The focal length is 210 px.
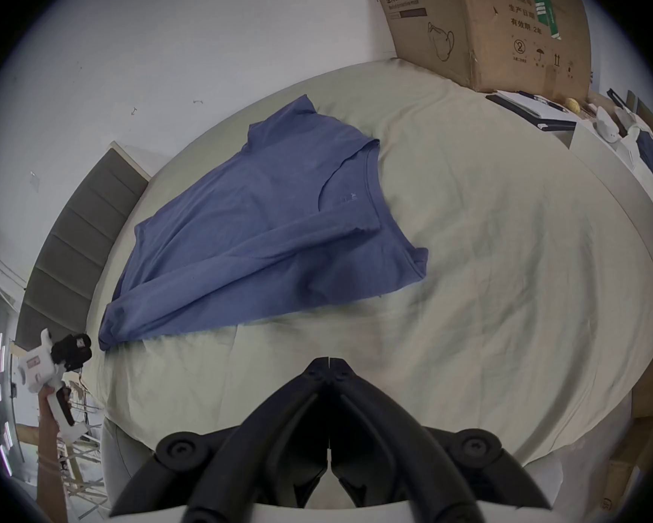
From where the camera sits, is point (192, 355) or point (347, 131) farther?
point (347, 131)

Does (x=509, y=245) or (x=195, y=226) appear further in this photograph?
(x=195, y=226)

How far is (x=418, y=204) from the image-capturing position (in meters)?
0.20

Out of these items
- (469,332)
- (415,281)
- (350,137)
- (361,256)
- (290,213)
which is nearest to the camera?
(469,332)

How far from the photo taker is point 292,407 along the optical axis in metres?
0.06

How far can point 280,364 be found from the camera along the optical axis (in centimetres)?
17.0

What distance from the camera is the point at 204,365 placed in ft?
0.64

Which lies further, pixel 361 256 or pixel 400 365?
pixel 361 256

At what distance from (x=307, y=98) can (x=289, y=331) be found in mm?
454

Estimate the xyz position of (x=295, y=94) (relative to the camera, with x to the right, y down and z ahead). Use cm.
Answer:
(-10.3, -57.4, 58.6)

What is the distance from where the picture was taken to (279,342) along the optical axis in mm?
180

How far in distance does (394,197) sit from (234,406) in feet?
0.88

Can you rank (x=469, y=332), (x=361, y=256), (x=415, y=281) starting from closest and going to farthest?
1. (x=469, y=332)
2. (x=415, y=281)
3. (x=361, y=256)

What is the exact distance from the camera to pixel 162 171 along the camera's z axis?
0.85 metres

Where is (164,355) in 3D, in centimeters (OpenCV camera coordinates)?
(-22.9, 12.9, 22.3)

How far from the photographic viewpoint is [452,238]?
0.17m

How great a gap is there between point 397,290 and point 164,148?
136.0cm

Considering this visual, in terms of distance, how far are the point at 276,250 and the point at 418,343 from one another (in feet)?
0.50

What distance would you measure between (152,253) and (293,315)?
38.5 centimetres

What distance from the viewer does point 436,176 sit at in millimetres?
214

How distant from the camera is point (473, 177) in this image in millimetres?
197

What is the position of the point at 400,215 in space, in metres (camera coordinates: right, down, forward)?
(0.074, -0.046, 0.203)

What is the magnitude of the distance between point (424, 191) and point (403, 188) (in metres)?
0.02
